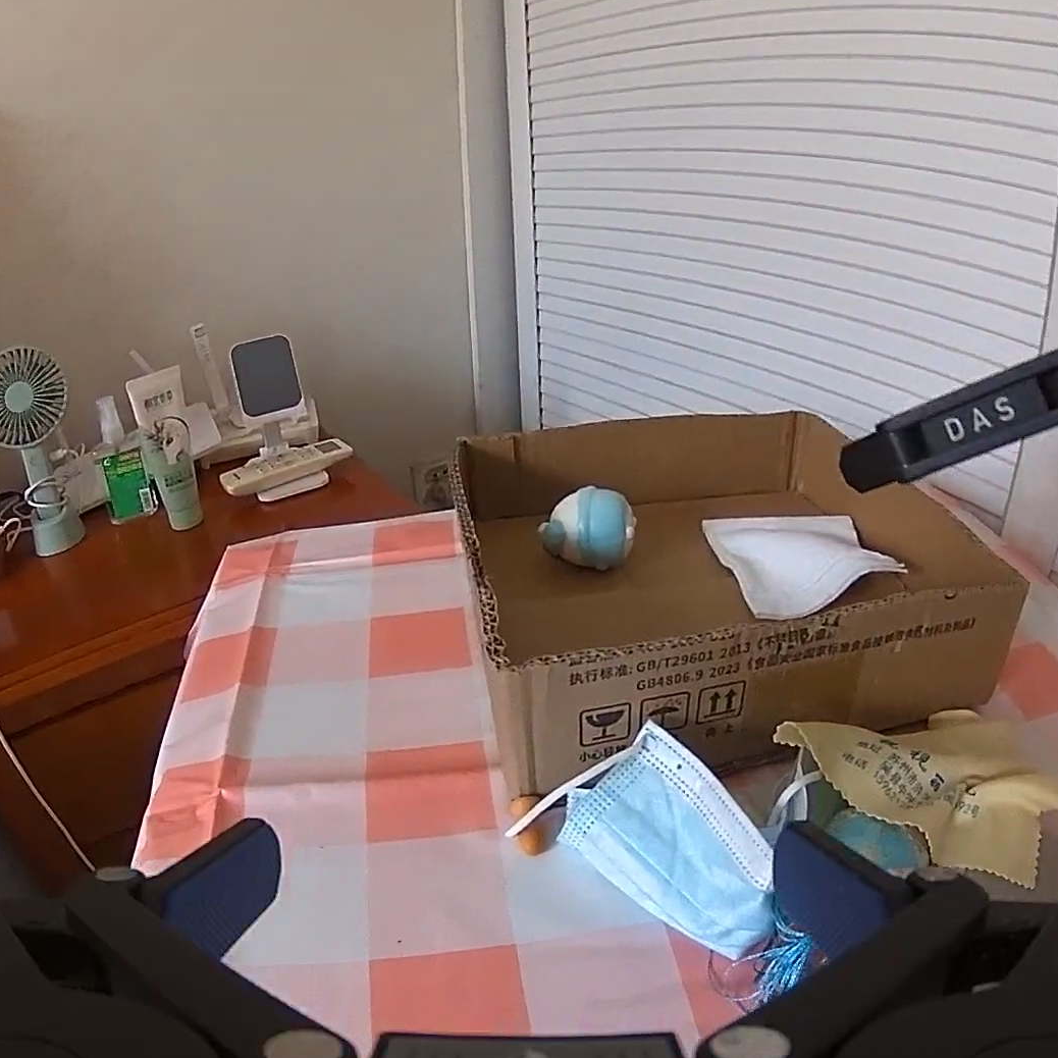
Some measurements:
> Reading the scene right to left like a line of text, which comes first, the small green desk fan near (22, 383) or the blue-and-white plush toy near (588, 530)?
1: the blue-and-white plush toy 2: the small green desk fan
1
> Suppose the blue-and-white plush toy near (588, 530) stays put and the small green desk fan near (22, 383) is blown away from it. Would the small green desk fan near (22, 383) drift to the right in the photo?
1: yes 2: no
2
